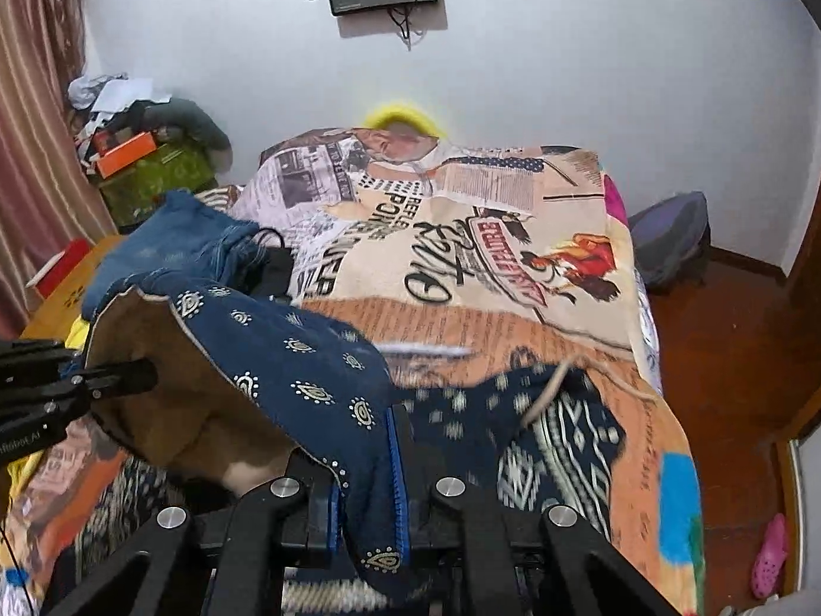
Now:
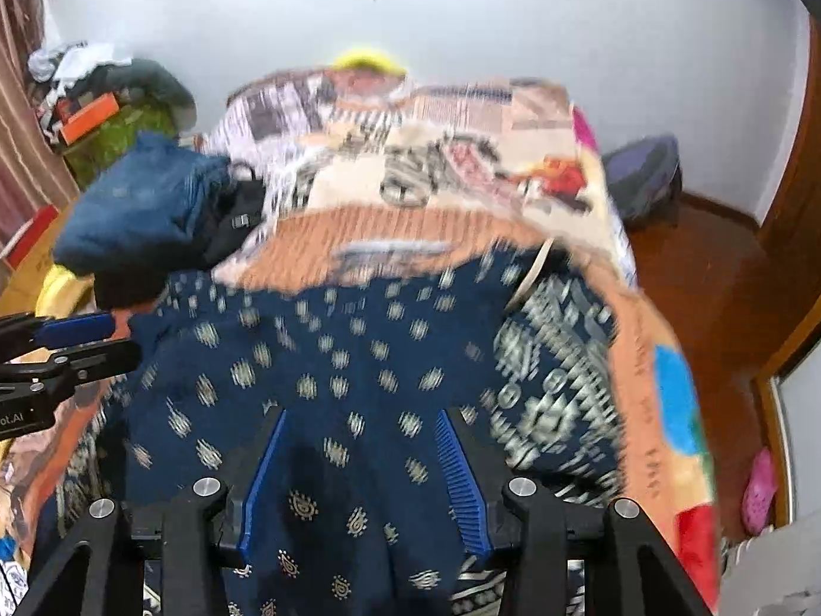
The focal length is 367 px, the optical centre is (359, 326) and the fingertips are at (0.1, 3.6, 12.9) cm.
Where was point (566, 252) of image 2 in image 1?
[584, 370]
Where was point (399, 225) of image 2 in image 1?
[421, 326]
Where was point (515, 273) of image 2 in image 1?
[526, 400]
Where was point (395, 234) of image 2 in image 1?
[416, 335]
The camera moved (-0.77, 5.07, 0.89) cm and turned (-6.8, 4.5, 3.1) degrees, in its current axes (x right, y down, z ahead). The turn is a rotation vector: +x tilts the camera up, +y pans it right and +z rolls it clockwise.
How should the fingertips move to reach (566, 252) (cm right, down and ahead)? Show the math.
Same point in image 1: (584, 370)
Lens distortion: too large to triangulate
Depth ≈ 23.3 cm
Right of the camera ≈ 15.2 cm
Down from the camera ≈ -5.4 cm
Offset = (right, down, depth) − fingertips = (15.2, -5.4, 23.3) − (0.1, 3.6, 12.9) = (15.1, -9.0, 10.4) cm
Between the fingers? no
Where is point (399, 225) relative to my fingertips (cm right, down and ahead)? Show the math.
Same point in image 1: (421, 326)
Lens distortion: small
Corrected for the turn = (421, 326) rotated by (6.8, -4.5, -3.1) degrees = (391, 280)
Parallax in y = 280 − 225 = 55 px
Pixels from centre = 280 − 326 = -46 px
Depth = (focal length × move down − pixels from centre × move ahead) ÷ parallax = (367 × 5.07 − (-46) × 0.89) ÷ 55 = (1860.69 − (-40.94)) ÷ 55 = 1901.63 ÷ 55 = 34.6 cm
Right of the camera ≈ 3.9 cm
Down from the camera ≈ -9.9 cm
Offset = (right, down, depth) − fingertips = (3.9, -9.9, 34.6) − (0.1, 3.6, 12.9) = (3.8, -13.5, 21.7) cm
Between the fingers? no
